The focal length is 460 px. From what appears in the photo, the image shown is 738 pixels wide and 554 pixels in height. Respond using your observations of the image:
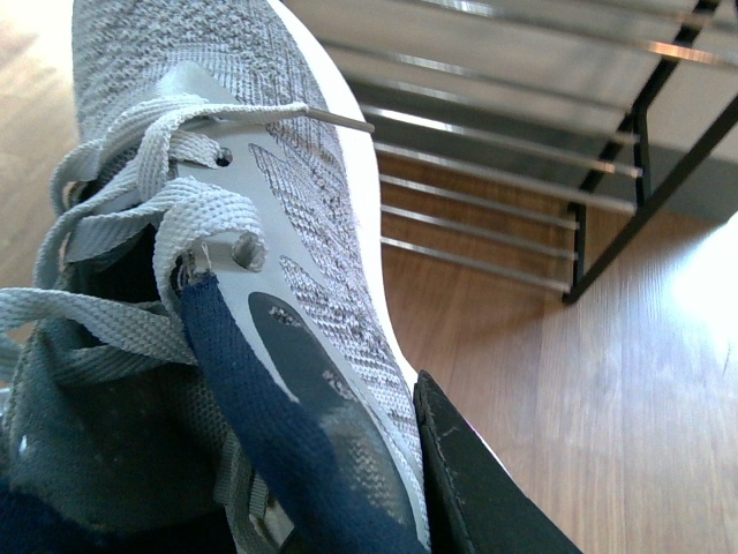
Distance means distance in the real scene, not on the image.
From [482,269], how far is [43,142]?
0.68 m

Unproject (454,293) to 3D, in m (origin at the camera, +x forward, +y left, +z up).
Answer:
(0.610, -0.114, -0.015)

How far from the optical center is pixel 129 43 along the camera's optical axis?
129mm

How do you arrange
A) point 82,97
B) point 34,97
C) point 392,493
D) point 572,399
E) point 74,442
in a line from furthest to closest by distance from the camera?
point 34,97 → point 572,399 → point 82,97 → point 74,442 → point 392,493

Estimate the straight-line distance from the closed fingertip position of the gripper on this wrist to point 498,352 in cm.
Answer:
49.8

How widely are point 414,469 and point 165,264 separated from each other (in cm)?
4.9

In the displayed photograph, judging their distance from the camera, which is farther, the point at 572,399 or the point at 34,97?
the point at 34,97

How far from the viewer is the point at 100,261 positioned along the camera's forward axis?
8.7 centimetres

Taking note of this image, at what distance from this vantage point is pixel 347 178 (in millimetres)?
122

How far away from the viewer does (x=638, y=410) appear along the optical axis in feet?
1.78

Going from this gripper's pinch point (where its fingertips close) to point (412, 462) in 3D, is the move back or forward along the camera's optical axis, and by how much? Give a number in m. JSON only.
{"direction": "back", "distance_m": 0.030}

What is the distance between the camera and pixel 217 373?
0.06 meters

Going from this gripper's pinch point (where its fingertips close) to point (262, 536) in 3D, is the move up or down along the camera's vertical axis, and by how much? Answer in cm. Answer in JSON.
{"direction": "down", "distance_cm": 2.2}

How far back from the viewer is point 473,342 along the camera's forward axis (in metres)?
0.57

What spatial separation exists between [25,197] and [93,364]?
71.5cm

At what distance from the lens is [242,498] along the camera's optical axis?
84mm

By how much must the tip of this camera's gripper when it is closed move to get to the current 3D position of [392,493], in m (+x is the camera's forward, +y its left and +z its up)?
(-0.038, 0.005, -0.006)

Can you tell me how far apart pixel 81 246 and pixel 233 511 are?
0.06 meters

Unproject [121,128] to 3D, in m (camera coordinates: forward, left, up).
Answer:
(0.092, 0.050, 0.031)

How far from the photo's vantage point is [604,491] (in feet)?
1.63

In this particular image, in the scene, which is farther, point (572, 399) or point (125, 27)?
point (572, 399)

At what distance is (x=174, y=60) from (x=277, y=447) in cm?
11.1

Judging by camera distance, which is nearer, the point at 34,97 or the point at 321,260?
the point at 321,260

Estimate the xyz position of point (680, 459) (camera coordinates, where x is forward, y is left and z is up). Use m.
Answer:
(0.518, -0.355, -0.202)

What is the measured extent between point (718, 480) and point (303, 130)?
24.66 inches

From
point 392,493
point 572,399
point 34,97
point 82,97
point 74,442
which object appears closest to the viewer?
point 392,493

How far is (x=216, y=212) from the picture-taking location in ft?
0.23
